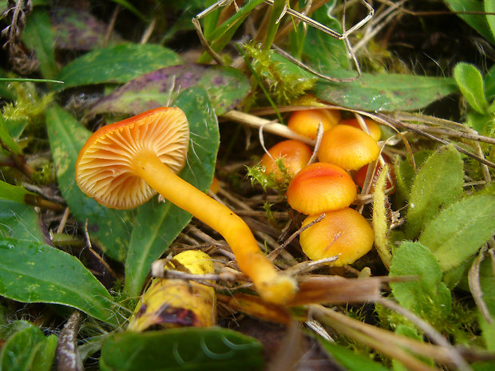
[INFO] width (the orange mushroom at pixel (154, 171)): 18mm
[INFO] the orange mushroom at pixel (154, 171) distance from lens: 90mm
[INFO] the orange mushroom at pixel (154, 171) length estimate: 45mm
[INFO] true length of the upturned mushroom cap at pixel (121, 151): 23mm
